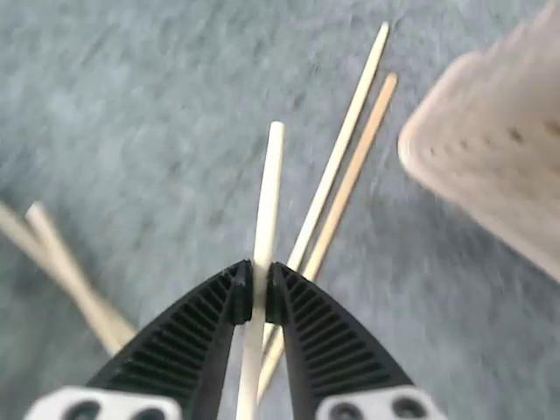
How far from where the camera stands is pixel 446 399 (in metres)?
0.215

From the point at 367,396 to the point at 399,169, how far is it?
0.501 ft

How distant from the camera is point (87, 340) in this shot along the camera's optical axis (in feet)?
0.699

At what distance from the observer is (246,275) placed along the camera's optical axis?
0.123 m

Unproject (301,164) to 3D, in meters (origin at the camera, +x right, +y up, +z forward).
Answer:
(0.007, 0.024, 0.210)

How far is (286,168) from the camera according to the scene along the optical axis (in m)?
0.210

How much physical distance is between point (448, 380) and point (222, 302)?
0.532 feet

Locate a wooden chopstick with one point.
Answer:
(268, 184)

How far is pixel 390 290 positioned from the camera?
21.2 cm

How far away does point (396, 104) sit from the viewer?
0.209 metres

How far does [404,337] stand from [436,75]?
5.52 inches

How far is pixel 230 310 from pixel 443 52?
0.582 feet

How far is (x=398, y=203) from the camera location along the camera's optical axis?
0.210m

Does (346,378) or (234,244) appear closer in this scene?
(346,378)

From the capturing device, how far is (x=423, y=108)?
20.2cm

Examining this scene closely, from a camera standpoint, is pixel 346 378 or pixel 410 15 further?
pixel 410 15

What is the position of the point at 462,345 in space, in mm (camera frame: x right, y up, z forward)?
(94, -73, 213)
